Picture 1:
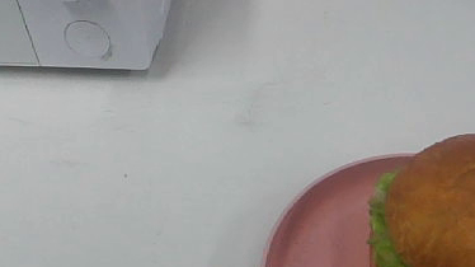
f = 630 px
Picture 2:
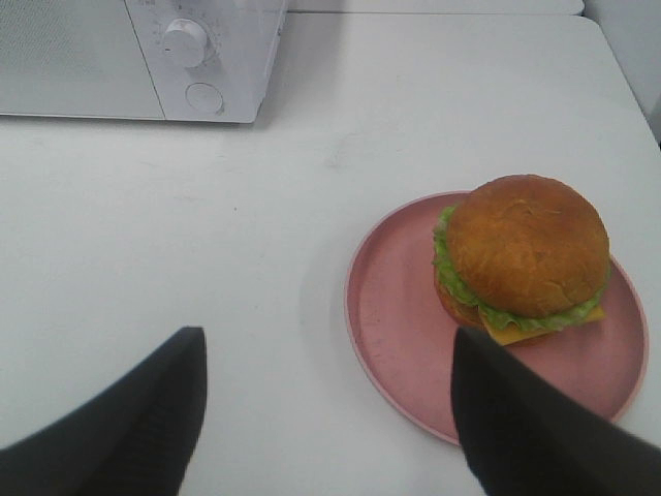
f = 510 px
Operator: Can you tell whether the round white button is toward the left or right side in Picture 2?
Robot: left
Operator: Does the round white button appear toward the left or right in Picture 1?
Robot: left
